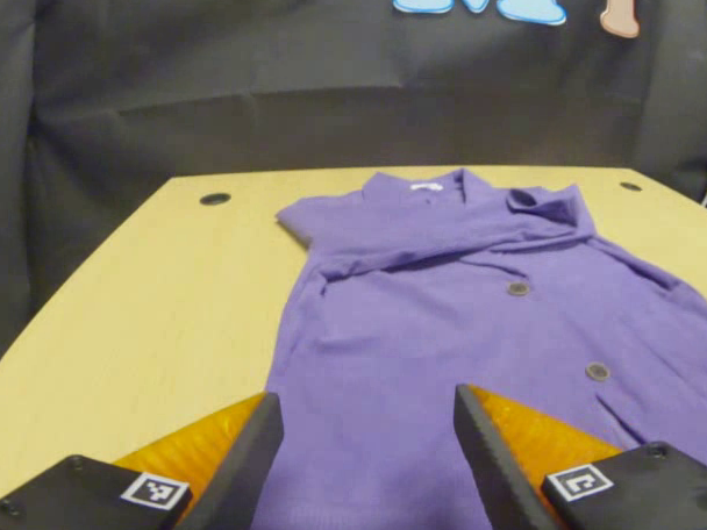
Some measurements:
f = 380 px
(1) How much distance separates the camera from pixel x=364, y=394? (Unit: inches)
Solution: around 10.5 in
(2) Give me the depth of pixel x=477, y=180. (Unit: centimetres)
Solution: around 62.3 cm
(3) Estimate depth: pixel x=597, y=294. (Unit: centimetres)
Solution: around 34.8 cm
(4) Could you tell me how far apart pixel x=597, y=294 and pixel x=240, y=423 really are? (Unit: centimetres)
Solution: around 38.4 cm
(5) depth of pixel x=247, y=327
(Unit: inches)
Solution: around 13.3 in
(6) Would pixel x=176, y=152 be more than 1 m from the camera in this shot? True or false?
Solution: false
